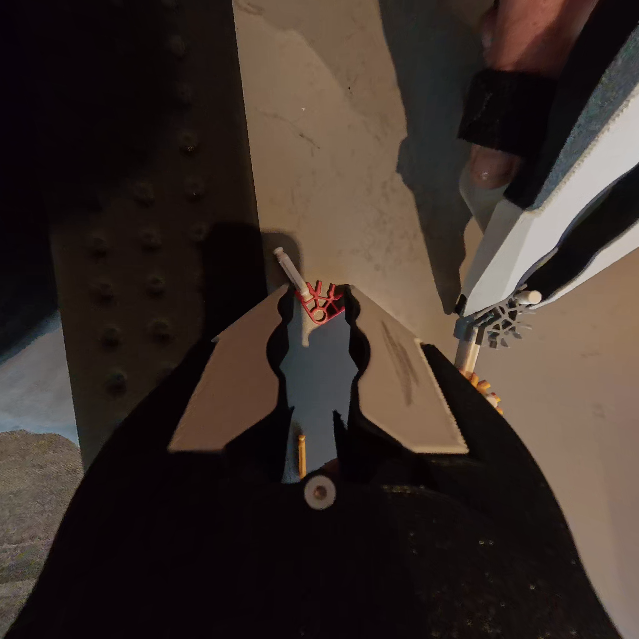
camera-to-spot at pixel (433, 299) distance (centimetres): 16
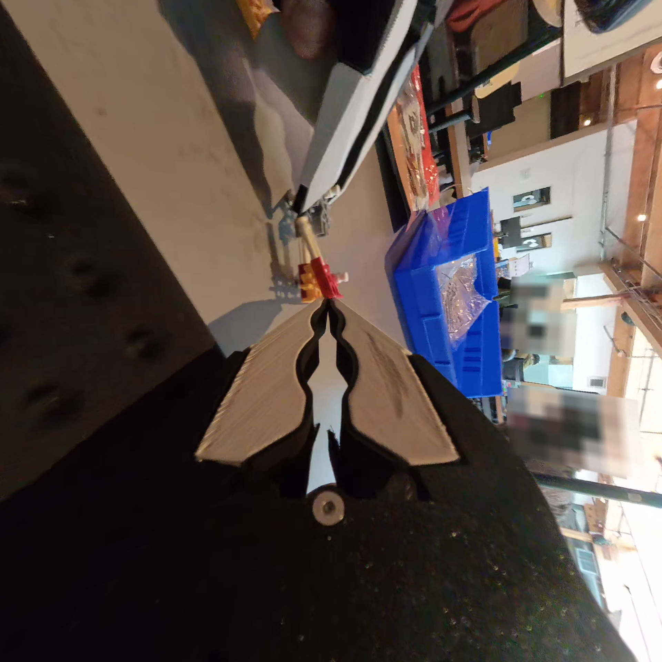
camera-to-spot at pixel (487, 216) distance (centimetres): 35
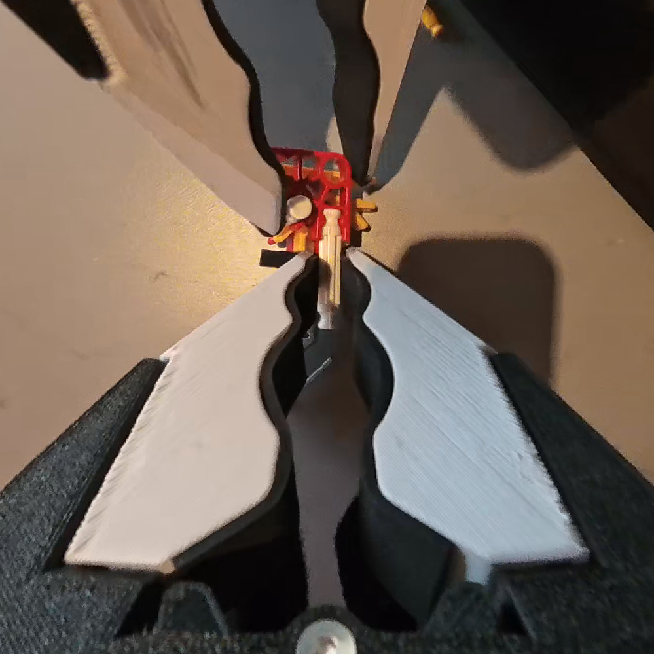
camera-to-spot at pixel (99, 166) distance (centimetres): 17
